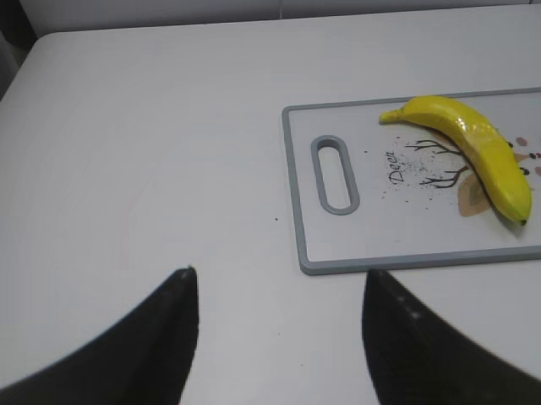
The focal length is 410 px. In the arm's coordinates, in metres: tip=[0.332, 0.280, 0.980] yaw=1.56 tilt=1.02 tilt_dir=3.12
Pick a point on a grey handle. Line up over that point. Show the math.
Grey handle: at (325, 141)
Where the gripper would land: below the picture
Offset right in the picture ≈ 0.058 m
Offset up in the picture ≈ 0.281 m
Picture right, in the arm's axes = (cos(yaw), sin(yaw)) = (cos(1.56), sin(1.56)) = (0.011, 1.000)
Picture up, in the arm's axes = (-sin(yaw), cos(yaw)) = (-1.000, 0.011)
Move = offset right · picture right + offset up · picture up = 0.058 · (0.011, 1.000) + 0.281 · (-1.000, 0.011) = (-0.280, 0.061) m
Target = tip + move = (0.332, 0.280) + (-0.280, 0.061) = (0.052, 0.341) m
Length of the move = √((-0.280)² + 0.061²) = 0.287 m
Already lined up (within 0.02 m)? 0.287 ≥ 0.02, so no
